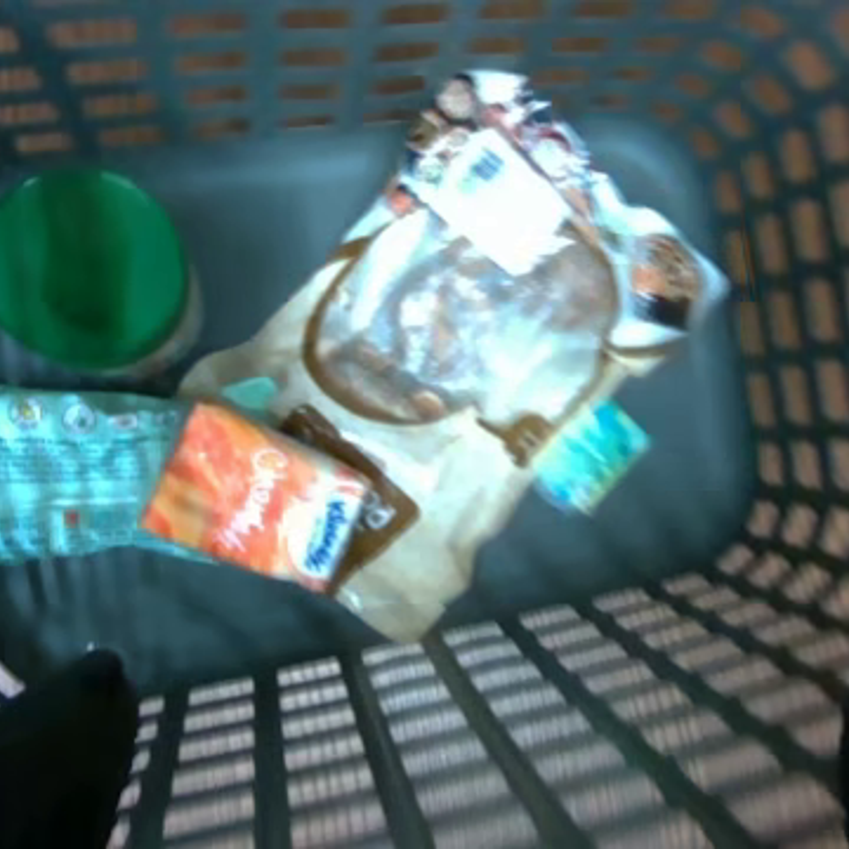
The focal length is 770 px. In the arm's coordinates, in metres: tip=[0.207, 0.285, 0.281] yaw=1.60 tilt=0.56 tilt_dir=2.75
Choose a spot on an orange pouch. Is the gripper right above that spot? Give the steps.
Orange pouch: at (251, 510)
Spot straight below the gripper: (313, 544)
Gap right in the image ≈ -0.022 m
Gap up in the image ≈ 0.012 m
Image right, in the arm's axes = (cos(yaw), sin(yaw)) = (cos(1.60), sin(1.60)) = (-0.029, 1.000)
Image up, in the arm's axes = (-sin(yaw), cos(yaw)) = (-1.000, -0.029)
Move = gap right * image right + gap up * image up = -0.022 * (-0.029, 1.000) + 0.012 * (-1.000, -0.029) = (-0.011, -0.022) m
New position = tip + move = (0.207, 0.285) + (-0.011, -0.022) = (0.196, 0.263) m
Length of the move = sqrt((-0.011)^2 + (-0.022)^2) = 0.025 m
Lined up (within 0.02 m)? 0.025 >= 0.02, so no
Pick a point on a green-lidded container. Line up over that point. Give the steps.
Green-lidded container: at (81, 267)
Spot straight below the gripper: (313, 544)
Gap right in the image ≈ -0.078 m
Gap up in the image ≈ 0.093 m
Image right, in the arm's axes = (cos(yaw), sin(yaw)) = (cos(1.60), sin(1.60)) = (-0.029, 1.000)
Image up, in the arm's axes = (-sin(yaw), cos(yaw)) = (-1.000, -0.029)
Move = gap right * image right + gap up * image up = -0.078 * (-0.029, 1.000) + 0.093 * (-1.000, -0.029) = (-0.091, -0.081) m
New position = tip + move = (0.207, 0.285) + (-0.091, -0.081) = (0.116, 0.204) m
Length of the move = sqrt((-0.091)^2 + (-0.081)^2) = 0.122 m
Lined up before moving (within 0.02 m)? 0.122 >= 0.02, so no
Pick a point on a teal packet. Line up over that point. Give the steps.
Teal packet: at (38, 468)
Spot straight below the gripper: (313, 544)
Gap right in the image ≈ -0.102 m
Gap up in the image ≈ 0.026 m
Image right, in the arm's axes = (cos(yaw), sin(yaw)) = (cos(1.60), sin(1.60)) = (-0.029, 1.000)
Image up, in the arm's axes = (-sin(yaw), cos(yaw)) = (-1.000, -0.029)
Move = gap right * image right + gap up * image up = -0.102 * (-0.029, 1.000) + 0.026 * (-1.000, -0.029) = (-0.023, -0.103) m
New position = tip + move = (0.207, 0.285) + (-0.023, -0.103) = (0.184, 0.182) m
Length of the move = sqrt((-0.023)^2 + (-0.103)^2) = 0.106 m
Lined up before moving (within 0.02 m)? 0.106 >= 0.02, so no
